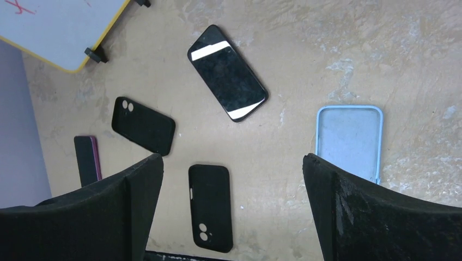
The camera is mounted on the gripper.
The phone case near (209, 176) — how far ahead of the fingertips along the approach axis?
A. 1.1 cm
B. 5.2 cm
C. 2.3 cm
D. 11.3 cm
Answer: D
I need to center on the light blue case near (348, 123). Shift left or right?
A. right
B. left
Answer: A
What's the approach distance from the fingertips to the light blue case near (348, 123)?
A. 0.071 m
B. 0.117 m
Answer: B
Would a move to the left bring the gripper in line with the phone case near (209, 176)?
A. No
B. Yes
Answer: B
